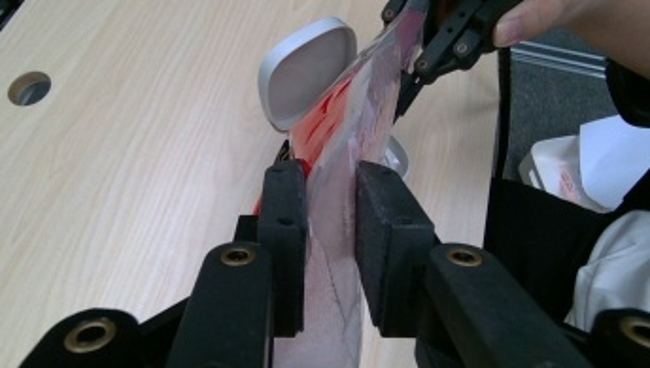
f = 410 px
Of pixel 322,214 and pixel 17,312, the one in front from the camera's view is pixel 322,214.
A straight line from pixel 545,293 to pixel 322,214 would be 411 mm long.
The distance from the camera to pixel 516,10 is 251 mm.
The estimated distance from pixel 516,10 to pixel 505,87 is 190 mm.
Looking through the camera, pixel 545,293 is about 433 mm away.
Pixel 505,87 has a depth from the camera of 428 mm.
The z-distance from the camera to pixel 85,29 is 494 mm.
